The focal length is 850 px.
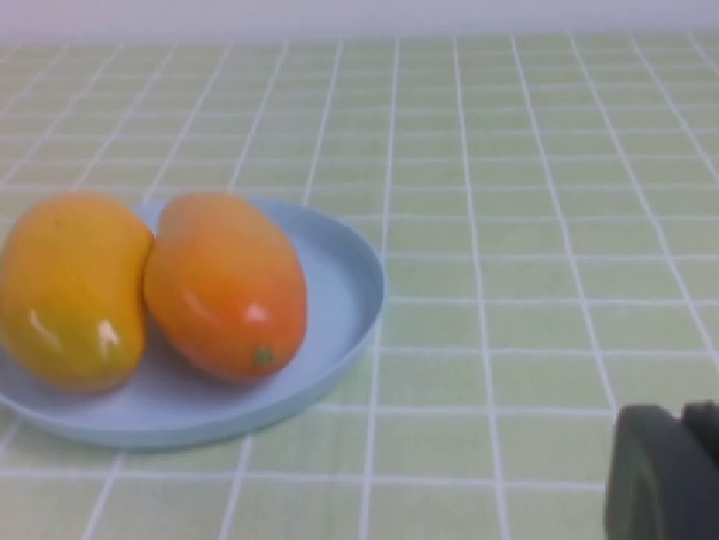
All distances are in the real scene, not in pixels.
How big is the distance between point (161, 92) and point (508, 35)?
0.307 m

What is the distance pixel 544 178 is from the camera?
548 mm

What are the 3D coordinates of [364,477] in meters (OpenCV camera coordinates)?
(0.002, 0.082, 0.334)

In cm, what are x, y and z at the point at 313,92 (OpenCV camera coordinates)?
(-3.6, -14.0, 68.4)

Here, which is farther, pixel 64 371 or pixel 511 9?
pixel 511 9

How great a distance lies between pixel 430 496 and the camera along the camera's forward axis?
1.066 ft

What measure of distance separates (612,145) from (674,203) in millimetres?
84

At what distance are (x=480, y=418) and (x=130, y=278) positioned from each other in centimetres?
16.2

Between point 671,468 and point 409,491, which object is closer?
point 671,468

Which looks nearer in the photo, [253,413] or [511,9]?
[253,413]

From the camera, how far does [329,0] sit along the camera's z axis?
74.4 centimetres

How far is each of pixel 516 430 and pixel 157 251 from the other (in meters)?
0.172

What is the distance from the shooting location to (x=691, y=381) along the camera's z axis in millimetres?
378

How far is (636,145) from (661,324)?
205mm

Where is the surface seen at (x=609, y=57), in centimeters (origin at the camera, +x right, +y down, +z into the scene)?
(20.8, -17.6, 72.6)

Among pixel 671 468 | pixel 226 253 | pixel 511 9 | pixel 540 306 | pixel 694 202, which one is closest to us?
pixel 671 468

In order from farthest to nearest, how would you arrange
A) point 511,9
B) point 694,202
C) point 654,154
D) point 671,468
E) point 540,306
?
point 511,9 > point 654,154 > point 694,202 > point 540,306 > point 671,468

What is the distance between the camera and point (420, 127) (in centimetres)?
62.1

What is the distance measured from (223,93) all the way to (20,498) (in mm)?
424

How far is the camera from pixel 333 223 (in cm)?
47.3

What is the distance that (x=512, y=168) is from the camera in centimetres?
56.2

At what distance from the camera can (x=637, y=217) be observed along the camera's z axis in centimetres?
50.3

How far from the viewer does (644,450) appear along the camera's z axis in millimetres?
103
